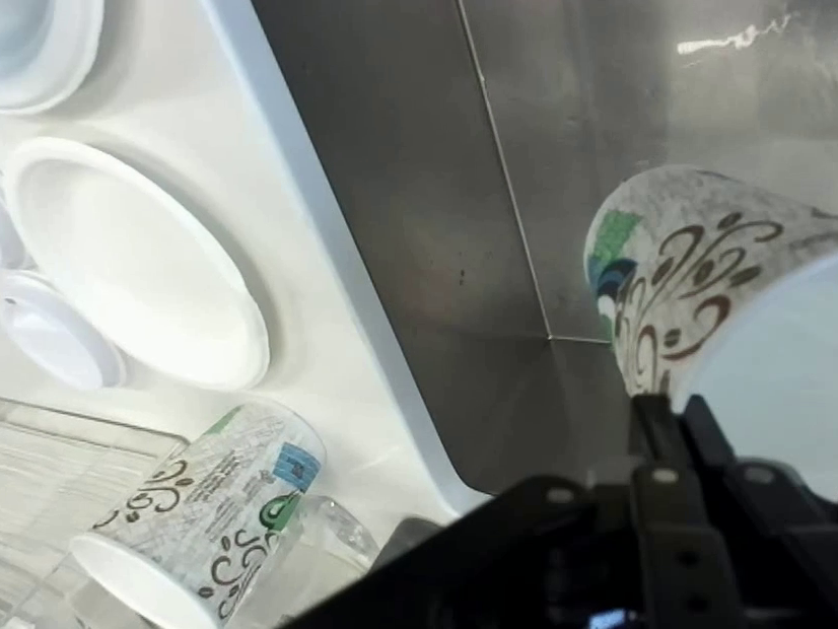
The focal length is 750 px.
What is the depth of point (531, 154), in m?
0.445
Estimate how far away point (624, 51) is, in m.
0.383
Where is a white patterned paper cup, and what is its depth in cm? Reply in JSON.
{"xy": [175, 551], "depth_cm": 35.2}
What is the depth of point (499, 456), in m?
0.472
